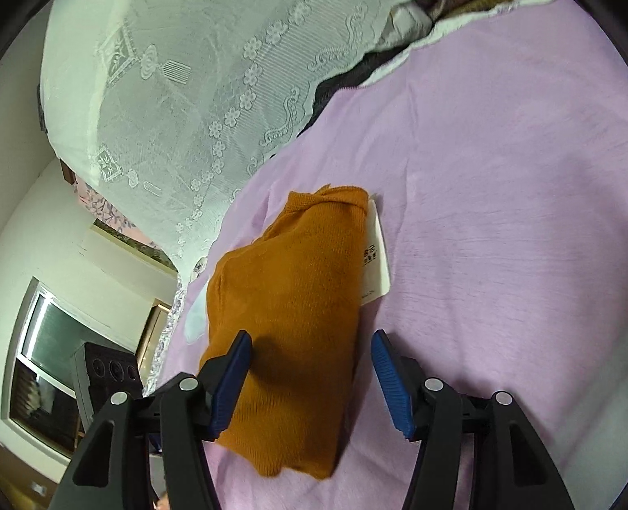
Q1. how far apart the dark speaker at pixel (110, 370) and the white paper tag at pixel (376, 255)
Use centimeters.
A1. 25.2

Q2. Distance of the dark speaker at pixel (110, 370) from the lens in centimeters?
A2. 15.9

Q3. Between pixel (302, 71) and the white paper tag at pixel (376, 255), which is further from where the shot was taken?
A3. pixel (302, 71)

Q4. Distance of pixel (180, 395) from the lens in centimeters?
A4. 6.4

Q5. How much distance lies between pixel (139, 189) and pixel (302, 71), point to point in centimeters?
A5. 68.3

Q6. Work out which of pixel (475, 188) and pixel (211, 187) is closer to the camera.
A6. pixel (475, 188)

